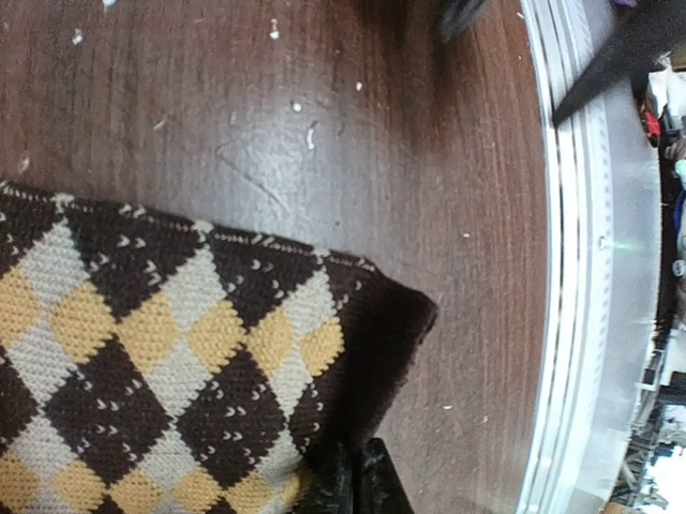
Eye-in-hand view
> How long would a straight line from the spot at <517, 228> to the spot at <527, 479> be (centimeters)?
17.3 cm
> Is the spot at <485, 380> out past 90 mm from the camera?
Yes
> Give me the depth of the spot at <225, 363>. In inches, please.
2.8 in
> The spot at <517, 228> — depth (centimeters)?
14.7 cm
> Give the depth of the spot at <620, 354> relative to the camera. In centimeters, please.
31.0 cm
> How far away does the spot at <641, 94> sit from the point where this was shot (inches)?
12.7 in
